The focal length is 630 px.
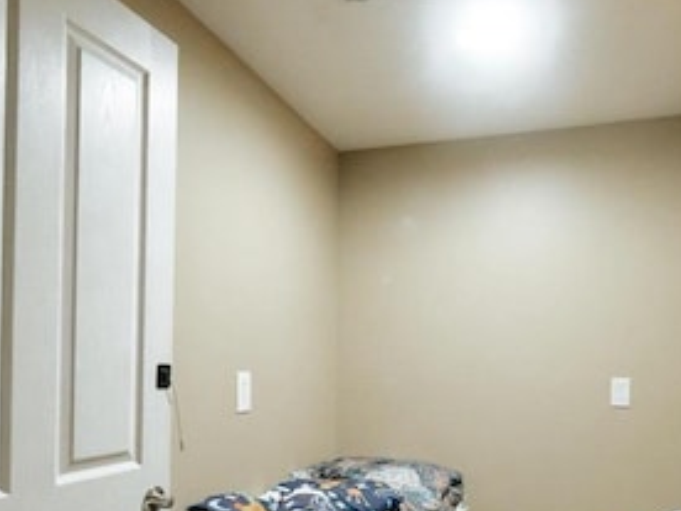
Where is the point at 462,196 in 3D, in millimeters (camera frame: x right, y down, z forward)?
(562, -244, 2937)

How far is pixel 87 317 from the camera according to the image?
1358 millimetres

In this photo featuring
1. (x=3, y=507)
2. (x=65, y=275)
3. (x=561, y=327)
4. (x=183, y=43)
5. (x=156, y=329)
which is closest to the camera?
(x=3, y=507)

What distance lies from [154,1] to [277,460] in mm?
1594

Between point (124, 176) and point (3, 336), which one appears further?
point (124, 176)

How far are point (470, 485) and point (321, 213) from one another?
1.41 metres

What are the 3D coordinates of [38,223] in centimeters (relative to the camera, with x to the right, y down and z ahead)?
(-59, -5, 126)

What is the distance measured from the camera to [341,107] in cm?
270

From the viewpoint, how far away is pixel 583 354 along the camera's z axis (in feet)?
8.62

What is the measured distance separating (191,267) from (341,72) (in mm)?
946

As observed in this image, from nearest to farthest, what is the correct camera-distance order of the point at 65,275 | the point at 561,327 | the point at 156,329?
the point at 65,275 → the point at 156,329 → the point at 561,327

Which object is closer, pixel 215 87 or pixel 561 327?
pixel 215 87

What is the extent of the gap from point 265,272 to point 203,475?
809mm

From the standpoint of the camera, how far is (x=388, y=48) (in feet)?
7.27

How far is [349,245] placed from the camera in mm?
3094

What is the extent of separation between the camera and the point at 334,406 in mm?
2966

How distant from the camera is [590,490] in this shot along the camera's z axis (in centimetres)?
251

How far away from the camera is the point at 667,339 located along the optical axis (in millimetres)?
2528

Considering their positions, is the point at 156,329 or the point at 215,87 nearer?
the point at 156,329

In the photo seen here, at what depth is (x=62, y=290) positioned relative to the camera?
1305 mm

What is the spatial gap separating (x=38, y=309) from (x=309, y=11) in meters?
1.25

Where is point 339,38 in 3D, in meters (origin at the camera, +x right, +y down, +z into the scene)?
(0.00, -0.68, 2.17)

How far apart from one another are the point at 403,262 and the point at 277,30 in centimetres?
123
